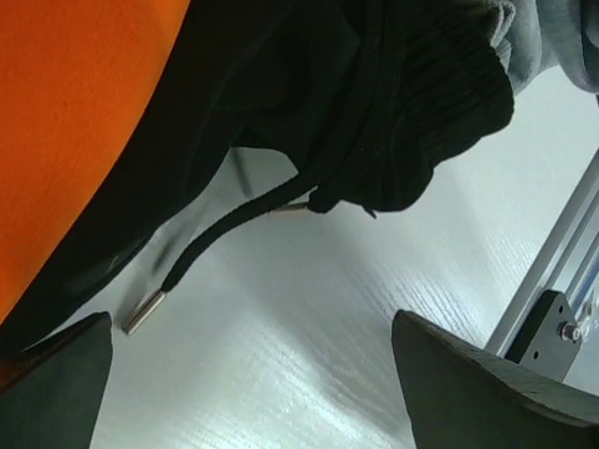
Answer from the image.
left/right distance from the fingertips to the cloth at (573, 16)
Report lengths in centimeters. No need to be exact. Right by 14cm.
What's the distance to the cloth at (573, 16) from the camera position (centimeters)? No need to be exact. Around 22cm.
